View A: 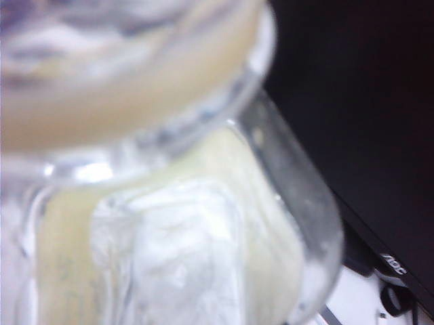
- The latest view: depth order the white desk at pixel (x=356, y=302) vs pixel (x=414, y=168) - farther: white desk at pixel (x=356, y=302)
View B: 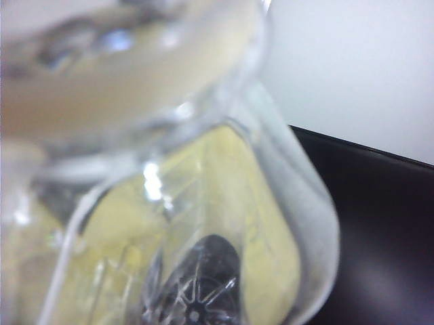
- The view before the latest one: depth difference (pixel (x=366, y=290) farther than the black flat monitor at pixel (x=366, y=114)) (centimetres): 11.6
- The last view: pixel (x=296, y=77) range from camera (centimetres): 32.4
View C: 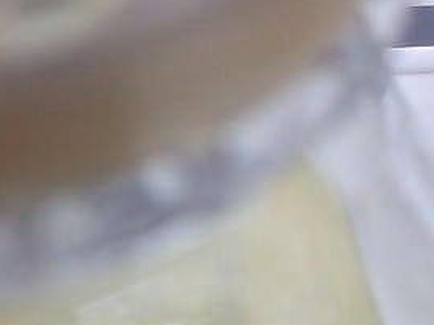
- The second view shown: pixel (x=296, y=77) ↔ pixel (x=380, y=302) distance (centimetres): 21.7
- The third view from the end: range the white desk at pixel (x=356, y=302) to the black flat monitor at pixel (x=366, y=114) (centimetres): 23.8
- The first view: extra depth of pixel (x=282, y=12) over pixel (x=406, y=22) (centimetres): 6.2
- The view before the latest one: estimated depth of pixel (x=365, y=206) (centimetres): 21.8
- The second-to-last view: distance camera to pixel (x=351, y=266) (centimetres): 22.1
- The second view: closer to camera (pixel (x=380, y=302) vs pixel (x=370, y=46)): pixel (x=380, y=302)
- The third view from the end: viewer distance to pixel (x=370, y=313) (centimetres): 37.8
